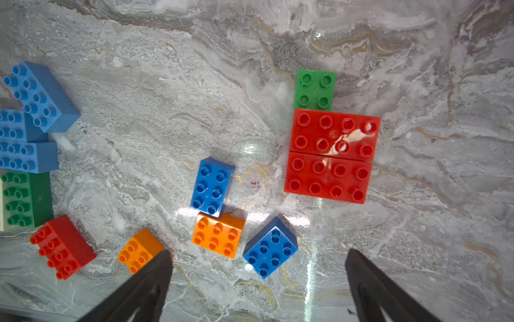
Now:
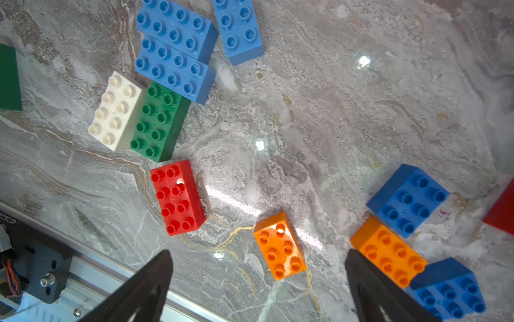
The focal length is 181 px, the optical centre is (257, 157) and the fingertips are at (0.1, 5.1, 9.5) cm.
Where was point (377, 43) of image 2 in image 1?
[150, 74]
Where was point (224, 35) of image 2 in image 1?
[33, 117]
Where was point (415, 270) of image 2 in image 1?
[232, 240]
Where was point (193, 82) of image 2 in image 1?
[30, 159]
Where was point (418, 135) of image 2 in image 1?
[209, 131]
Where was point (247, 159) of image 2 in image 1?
[104, 198]
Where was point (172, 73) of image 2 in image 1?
[12, 159]
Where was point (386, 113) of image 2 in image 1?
[180, 124]
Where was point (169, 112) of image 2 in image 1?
[25, 187]
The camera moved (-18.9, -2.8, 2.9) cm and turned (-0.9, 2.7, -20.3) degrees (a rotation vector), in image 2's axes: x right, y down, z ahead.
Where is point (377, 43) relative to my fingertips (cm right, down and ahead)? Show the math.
Match in image 1: (150, 74)
Lens distortion: small
With the camera's turn undone = (150, 74) rotated by (0.9, -2.7, 20.3) degrees = (175, 34)
Parallax in x = 175 - 377 = -202 px
Pixels from centre = 175 - 257 = -82 px
Depth = (focal length × move right - pixels from centre × move ahead) / parallax = (181 × (-18.9) - (-82) × 2.9) / (-202) = (-3420.9 - (-237.8)) / (-202) = -3183.1 / (-202) = 15.8 cm
Right of the camera ≈ 10.5 cm
Down from the camera ≈ -9.4 cm
From the fingertips = (right, down, depth) - fingertips = (10.5, -9.4, 15.8) - (0.1, 5.1, 9.5) = (10.4, -14.5, 6.3) cm
Would the fingertips close on that exact spot? no
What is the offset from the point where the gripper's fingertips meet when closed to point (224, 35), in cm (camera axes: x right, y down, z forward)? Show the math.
Match in image 1: (33, 117)
Lens distortion: small
With the camera's turn undone = (33, 117) rotated by (0.9, -2.7, 20.3) degrees = (39, 30)
Parallax in x = 39 - 224 = -185 px
Pixels from centre = 39 - 257 = -218 px
Depth = (focal length × move right - pixels from centre × move ahead) / parallax = (181 × (-18.9) - (-218) × 2.9) / (-185) = (-3420.9 - (-632.2)) / (-185) = -2788.7 / (-185) = 15.1 cm
Right of the camera ≈ -2.8 cm
Down from the camera ≈ -9.5 cm
From the fingertips = (right, down, depth) - fingertips = (-2.8, -9.5, 15.1) - (0.1, 5.1, 9.5) = (-2.9, -14.6, 5.6) cm
Would the fingertips close on that exact spot? no
